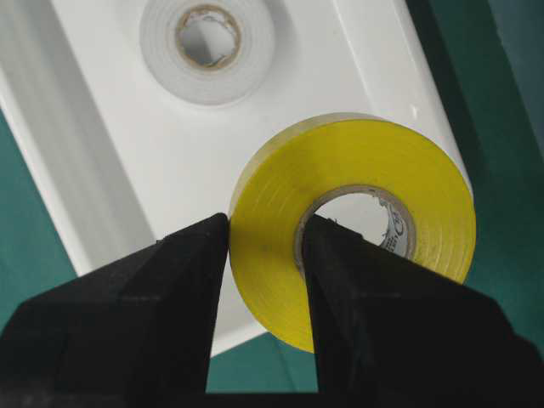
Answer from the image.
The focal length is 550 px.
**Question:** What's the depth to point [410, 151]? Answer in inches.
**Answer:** 5.6 in

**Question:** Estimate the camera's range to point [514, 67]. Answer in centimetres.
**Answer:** 35.7 cm

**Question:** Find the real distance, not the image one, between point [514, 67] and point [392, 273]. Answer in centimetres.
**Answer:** 30.9 cm

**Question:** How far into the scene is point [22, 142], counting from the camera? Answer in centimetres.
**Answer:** 28.0 cm

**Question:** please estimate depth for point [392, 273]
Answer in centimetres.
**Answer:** 10.1 cm

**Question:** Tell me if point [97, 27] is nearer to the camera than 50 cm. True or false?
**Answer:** true

